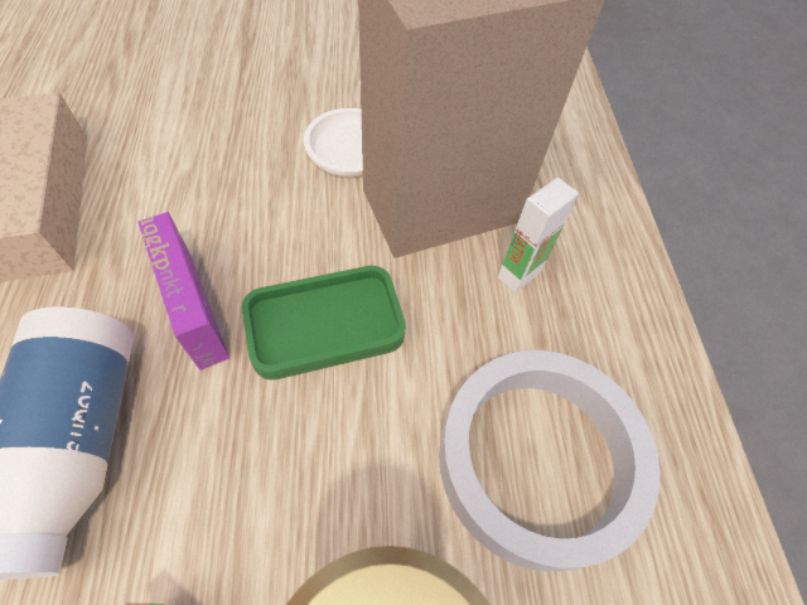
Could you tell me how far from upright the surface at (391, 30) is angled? 0°
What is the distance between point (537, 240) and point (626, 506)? 0.13 m
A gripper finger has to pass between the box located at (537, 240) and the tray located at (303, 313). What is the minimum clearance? 0.06 m
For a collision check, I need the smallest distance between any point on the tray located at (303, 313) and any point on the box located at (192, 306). 0.01 m
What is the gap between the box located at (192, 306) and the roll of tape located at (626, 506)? 0.12 m
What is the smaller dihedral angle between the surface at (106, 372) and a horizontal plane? 68°
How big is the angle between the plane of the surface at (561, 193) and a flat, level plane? 0°
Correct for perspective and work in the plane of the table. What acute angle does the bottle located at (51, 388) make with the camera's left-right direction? 85°
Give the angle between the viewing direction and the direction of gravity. 31°
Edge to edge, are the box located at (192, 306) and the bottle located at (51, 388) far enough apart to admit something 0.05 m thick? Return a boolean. false
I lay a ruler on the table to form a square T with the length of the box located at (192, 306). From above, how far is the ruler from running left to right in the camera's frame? 32°
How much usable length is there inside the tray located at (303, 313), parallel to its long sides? 0.08 m
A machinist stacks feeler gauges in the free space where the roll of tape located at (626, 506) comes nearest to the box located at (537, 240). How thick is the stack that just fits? 0.05 m
